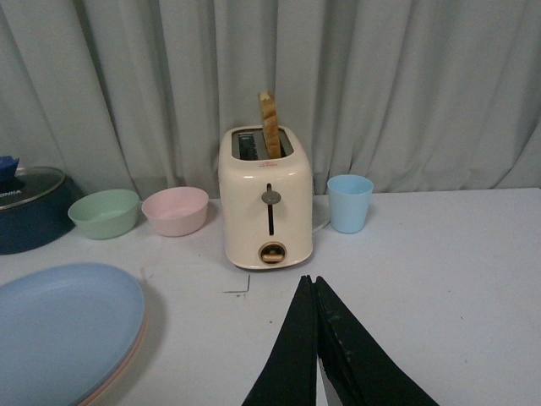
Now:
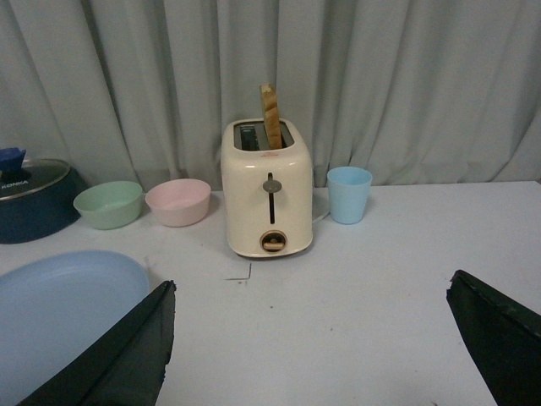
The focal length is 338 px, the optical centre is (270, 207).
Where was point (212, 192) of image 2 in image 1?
[210, 200]
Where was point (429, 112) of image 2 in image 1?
[431, 118]
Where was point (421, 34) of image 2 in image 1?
[422, 40]
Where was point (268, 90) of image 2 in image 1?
[266, 97]
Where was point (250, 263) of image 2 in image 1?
[249, 275]
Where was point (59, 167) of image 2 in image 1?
[54, 176]
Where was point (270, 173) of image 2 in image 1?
[268, 184]
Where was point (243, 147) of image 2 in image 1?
[241, 156]
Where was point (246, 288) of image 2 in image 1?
[244, 301]
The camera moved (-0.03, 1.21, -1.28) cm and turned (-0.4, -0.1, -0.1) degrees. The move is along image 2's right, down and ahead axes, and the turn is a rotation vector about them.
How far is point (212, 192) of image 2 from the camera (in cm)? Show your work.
Same point in image 1: (210, 200)
Lens distortion: small
Without the rotation = (210, 200) rotated by (0.4, 0.1, 0.1) degrees = (211, 198)
Parallax in y = 198 - 192 = 6 px, too small to triangulate
Depth ≈ 72.8 cm
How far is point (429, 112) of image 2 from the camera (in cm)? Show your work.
Same point in image 1: (431, 118)
Lens distortion: small
Without the rotation = (431, 118) rotated by (0.4, 0.1, 0.1) degrees = (432, 116)
Parallax in y = 116 - 112 = 4 px, too small to triangulate
Depth ≈ 61.8 cm
